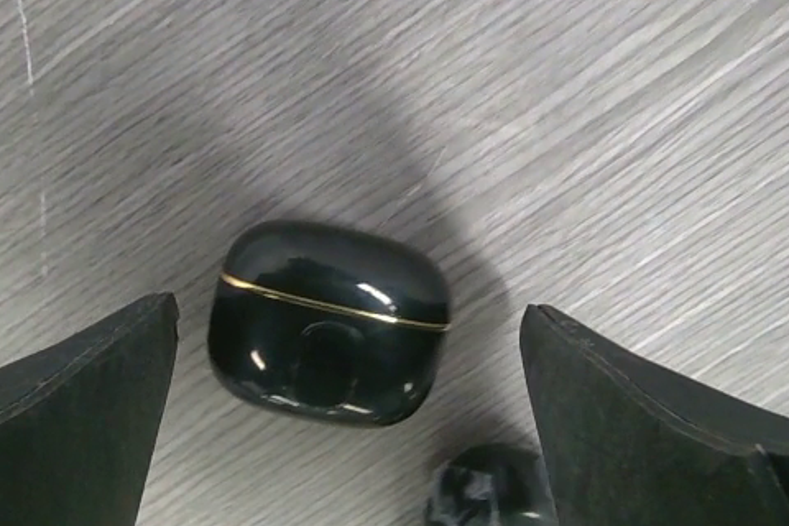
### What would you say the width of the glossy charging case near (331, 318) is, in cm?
5.2

